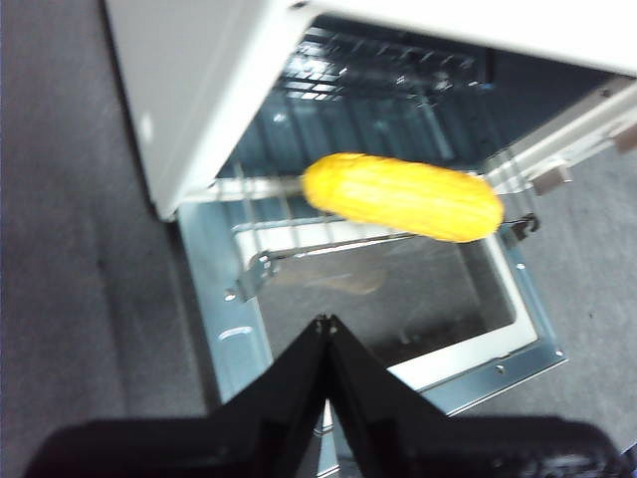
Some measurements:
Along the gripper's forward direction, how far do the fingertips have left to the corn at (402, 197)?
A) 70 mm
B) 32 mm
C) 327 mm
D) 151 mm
D

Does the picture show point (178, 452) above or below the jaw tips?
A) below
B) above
A

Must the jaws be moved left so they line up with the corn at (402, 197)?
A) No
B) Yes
A

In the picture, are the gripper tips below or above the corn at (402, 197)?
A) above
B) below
B

